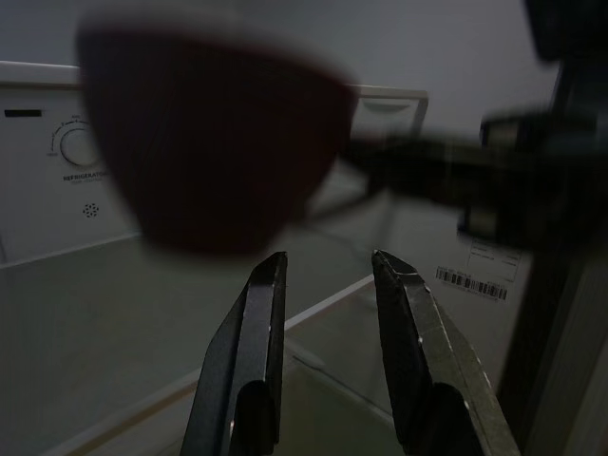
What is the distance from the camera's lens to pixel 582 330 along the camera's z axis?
0.352 m

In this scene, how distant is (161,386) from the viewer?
24.6 centimetres

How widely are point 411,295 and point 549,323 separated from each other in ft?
1.187

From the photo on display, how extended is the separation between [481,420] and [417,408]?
12mm

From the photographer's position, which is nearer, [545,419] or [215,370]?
[215,370]

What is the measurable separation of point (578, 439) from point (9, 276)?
58.9cm

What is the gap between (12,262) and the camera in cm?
41.9

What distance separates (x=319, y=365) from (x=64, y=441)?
43.3 cm

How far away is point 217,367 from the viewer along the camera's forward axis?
7.0cm

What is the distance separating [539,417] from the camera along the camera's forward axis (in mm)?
392

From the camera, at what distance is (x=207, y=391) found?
0.066 meters

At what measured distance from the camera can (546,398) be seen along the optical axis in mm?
384

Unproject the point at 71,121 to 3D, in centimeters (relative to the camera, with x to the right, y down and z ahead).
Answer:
(-26.2, -11.7, 42.5)

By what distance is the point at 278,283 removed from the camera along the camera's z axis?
89mm

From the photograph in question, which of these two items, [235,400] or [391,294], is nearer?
[235,400]

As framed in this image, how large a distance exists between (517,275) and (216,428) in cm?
36.4

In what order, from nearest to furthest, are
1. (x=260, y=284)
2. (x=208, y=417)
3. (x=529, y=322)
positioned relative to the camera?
(x=208, y=417) → (x=260, y=284) → (x=529, y=322)

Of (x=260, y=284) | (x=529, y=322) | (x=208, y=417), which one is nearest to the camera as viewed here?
(x=208, y=417)

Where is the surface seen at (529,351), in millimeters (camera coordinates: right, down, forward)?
(224, 126, 386)

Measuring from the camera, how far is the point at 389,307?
8.9 centimetres

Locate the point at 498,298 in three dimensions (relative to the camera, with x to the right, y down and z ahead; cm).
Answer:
(18.8, 7.1, 37.7)

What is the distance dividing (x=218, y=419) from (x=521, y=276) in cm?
36.4

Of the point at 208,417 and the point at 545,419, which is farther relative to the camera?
the point at 545,419
